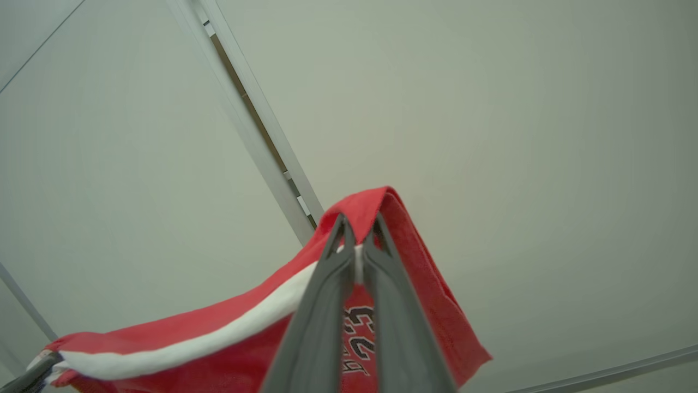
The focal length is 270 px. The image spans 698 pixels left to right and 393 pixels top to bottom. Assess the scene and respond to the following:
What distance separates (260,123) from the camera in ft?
1.781

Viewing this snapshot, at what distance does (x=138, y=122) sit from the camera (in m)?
0.580

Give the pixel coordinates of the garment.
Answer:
[229,339]

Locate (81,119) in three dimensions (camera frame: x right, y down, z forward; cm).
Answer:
(-62.2, -17.6, 60.4)

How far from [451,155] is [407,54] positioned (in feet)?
0.628

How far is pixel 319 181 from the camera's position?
545mm

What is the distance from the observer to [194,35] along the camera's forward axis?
509mm

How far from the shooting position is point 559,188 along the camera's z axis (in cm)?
47.2

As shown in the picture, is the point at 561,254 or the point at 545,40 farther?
the point at 561,254

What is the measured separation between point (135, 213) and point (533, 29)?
2.926ft

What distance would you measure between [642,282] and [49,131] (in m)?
1.343

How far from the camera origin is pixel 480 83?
450 millimetres

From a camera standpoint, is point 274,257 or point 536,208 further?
point 274,257

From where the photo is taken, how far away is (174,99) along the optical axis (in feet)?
1.812

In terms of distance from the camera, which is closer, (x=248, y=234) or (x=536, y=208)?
(x=536, y=208)

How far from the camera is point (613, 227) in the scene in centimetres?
47.2

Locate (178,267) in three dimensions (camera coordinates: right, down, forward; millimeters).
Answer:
(-420, 179, 661)

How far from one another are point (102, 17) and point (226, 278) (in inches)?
24.51
